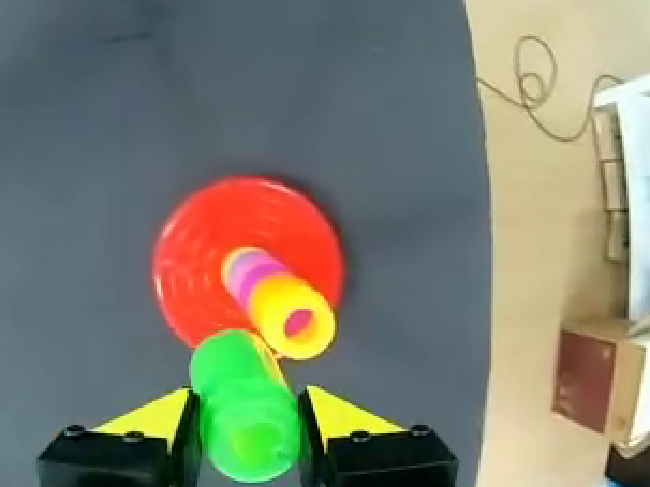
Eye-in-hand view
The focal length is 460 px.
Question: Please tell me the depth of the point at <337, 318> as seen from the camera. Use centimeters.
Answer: About 43.9 centimeters from the camera.

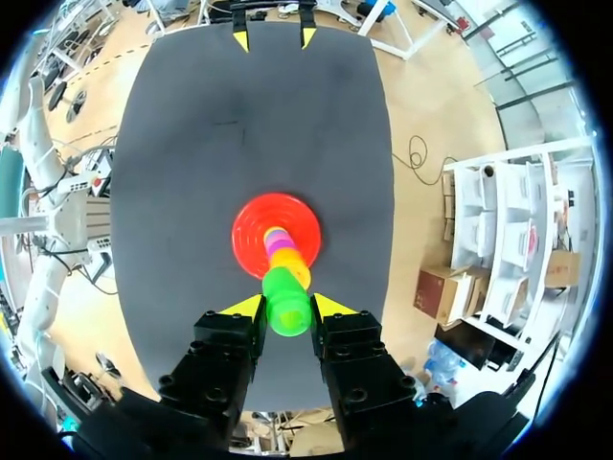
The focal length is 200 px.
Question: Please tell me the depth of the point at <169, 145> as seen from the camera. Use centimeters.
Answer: About 35.7 centimeters from the camera.

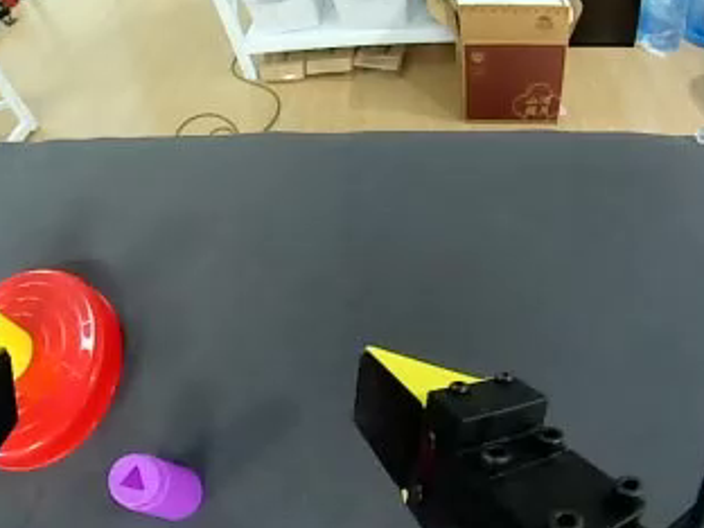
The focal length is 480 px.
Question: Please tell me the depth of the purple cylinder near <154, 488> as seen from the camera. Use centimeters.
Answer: About 21.1 centimeters from the camera.

